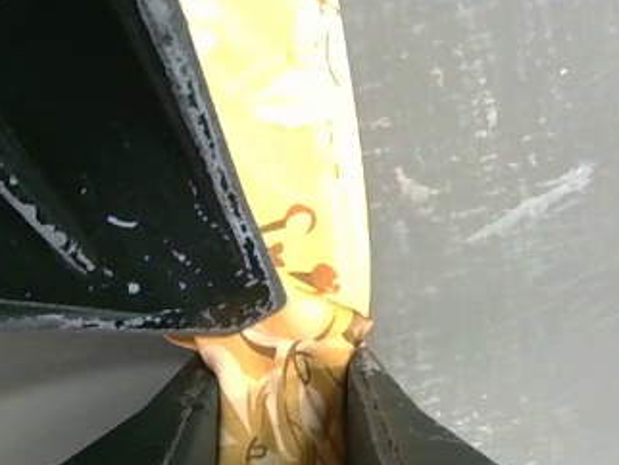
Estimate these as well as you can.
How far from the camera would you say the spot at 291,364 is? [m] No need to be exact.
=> 0.13 metres.
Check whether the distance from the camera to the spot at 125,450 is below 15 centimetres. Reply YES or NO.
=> YES.
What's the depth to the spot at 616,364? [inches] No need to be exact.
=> 6 inches.
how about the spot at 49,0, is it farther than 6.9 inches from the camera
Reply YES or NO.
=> NO.
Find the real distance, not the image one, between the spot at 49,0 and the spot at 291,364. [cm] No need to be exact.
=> 8 centimetres.
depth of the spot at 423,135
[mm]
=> 148 millimetres.
